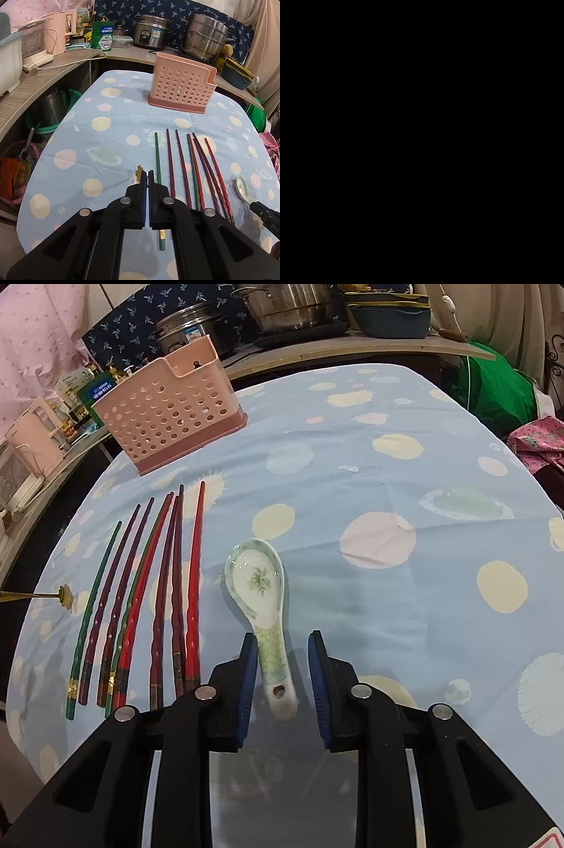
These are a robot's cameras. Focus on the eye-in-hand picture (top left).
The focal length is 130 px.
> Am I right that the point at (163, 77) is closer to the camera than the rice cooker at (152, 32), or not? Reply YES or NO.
YES
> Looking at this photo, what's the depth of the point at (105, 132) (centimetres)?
28.2
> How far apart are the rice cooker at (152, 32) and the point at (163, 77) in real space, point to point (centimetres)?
63.5
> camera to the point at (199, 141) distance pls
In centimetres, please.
30.2
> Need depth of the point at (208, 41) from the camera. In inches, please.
21.5
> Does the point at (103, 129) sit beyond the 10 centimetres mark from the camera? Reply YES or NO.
YES
